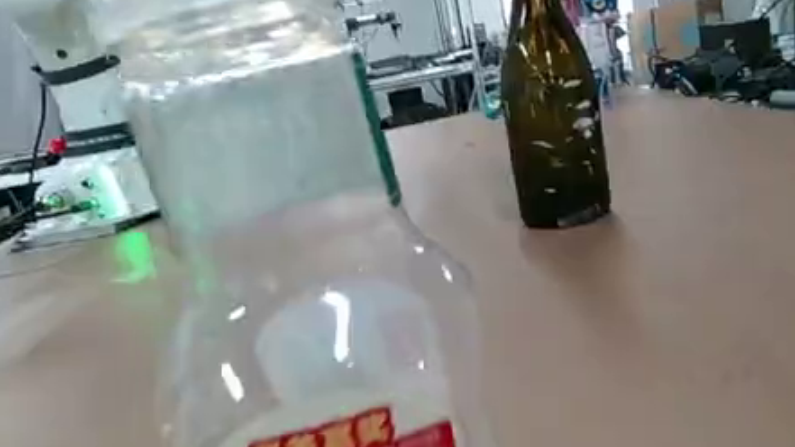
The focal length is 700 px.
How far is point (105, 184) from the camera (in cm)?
101.7
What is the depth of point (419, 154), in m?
1.234
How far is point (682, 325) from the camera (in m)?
0.395
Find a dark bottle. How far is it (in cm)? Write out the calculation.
Location: (550, 100)
Edges: (506, 56), (581, 46)
Span in the image = sqrt((581 - 506)^2 + (56 - 46)^2) = 76 px
Physical span ≈ 6.5 cm
Depth = focal length * physical span / span in the image = 700 * 6.5 / 76 = 59.9 cm
